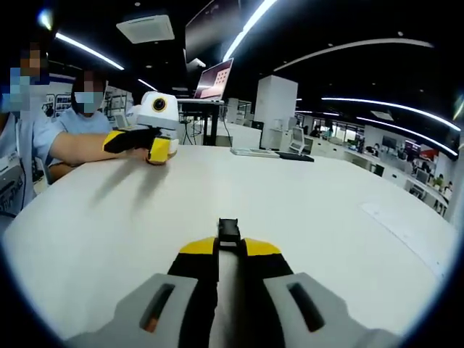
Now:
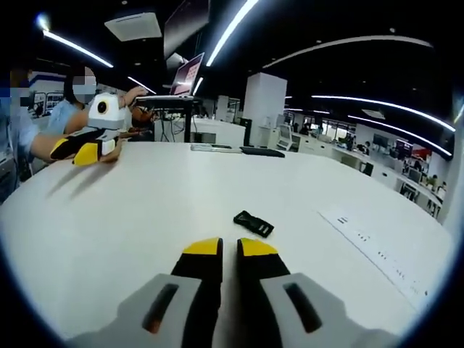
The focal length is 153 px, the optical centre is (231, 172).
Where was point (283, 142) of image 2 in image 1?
[295, 145]
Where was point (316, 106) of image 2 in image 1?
[325, 108]
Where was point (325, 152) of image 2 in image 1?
[337, 155]
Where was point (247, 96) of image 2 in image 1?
[258, 99]
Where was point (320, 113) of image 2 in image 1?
[329, 115]
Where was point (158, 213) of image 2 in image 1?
[255, 213]
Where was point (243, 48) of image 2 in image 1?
[254, 51]
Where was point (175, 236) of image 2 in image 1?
[282, 230]
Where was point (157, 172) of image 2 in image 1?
[222, 176]
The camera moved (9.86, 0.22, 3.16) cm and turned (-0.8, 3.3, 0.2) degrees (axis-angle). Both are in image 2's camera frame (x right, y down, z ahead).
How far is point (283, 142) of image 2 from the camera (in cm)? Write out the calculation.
Same point in image 1: (295, 145)
Lens distortion: too large to triangulate
Depth by eye ~ 323.0 cm
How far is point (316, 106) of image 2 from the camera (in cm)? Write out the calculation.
Same point in image 1: (325, 108)
Lens distortion: too large to triangulate
Depth by eye ~ 449.8 cm
